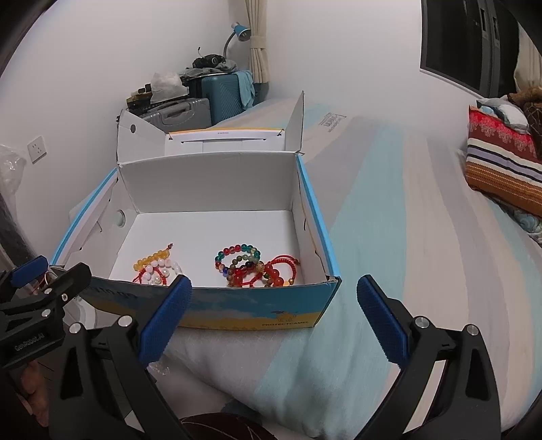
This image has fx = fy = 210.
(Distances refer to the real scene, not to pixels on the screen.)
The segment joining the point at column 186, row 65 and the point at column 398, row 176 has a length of 125 cm.
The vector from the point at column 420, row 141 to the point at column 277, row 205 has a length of 96 cm.
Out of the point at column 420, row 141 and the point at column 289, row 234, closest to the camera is the point at column 289, row 234.
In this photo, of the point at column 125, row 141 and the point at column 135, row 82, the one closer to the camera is the point at column 125, row 141.
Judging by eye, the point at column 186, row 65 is 90 cm from the camera.
